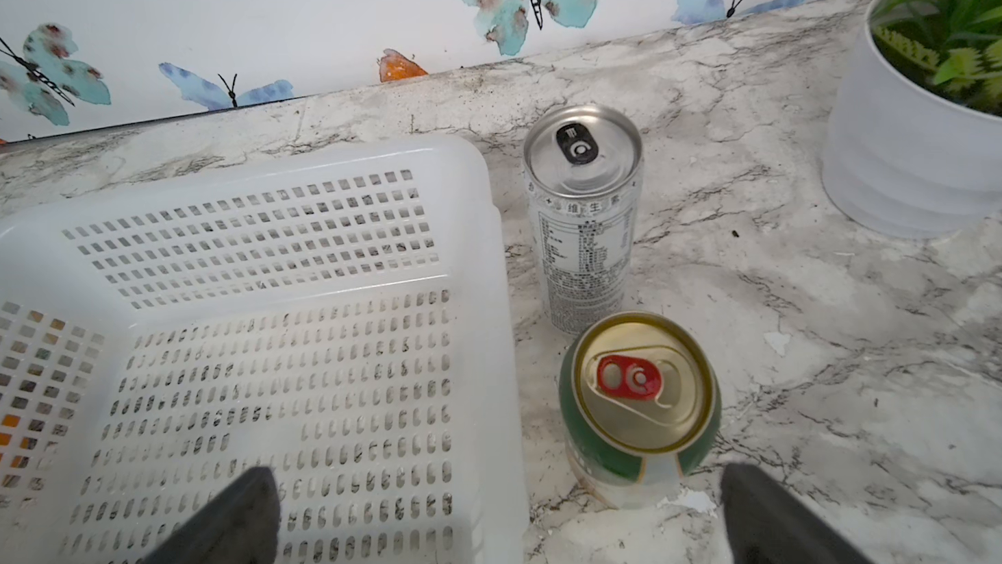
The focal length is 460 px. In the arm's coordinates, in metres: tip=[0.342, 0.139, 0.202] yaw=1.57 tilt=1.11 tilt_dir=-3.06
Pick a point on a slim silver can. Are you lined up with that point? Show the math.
Slim silver can: at (582, 224)
Where the gripper would land if it went straight down: (530, 543)
Error right in the picture ≈ 0.031 m
Error up in the picture ≈ 0.111 m
Picture right, in the arm's axes = (cos(yaw), sin(yaw)) = (cos(1.57), sin(1.57)) = (0.001, 1.000)
Picture up, in the arm's axes = (-sin(yaw), cos(yaw)) = (-1.000, 0.001)
Move = error right × picture right + error up × picture up = 0.031 × (0.001, 1.000) + 0.111 × (-1.000, 0.001) = (-0.111, 0.031) m
New position = tip + move = (0.342, 0.139) + (-0.111, 0.031) = (0.231, 0.170) m
Length of the move = √((-0.111)² + 0.031²) = 0.115 m
Lined up (within 0.02 m)? 0.115 ≥ 0.02, so no
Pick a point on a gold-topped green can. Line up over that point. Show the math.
Gold-topped green can: at (638, 395)
Where the gripper would land if it went straight down: (530, 543)
Error right in the picture ≈ 0.045 m
Error up in the picture ≈ 0.044 m
Picture right, in the arm's axes = (cos(yaw), sin(yaw)) = (cos(1.57), sin(1.57)) = (0.001, 1.000)
Picture up, in the arm's axes = (-sin(yaw), cos(yaw)) = (-1.000, 0.001)
Move = error right × picture right + error up × picture up = 0.045 × (0.001, 1.000) + 0.044 × (-1.000, 0.001) = (-0.044, 0.045) m
New position = tip + move = (0.342, 0.139) + (-0.044, 0.045) = (0.298, 0.184) m
Length of the move = √((-0.044)² + 0.045²) = 0.063 m
Lined up before the move (within 0.02 m)? 0.063 ≥ 0.02, so no
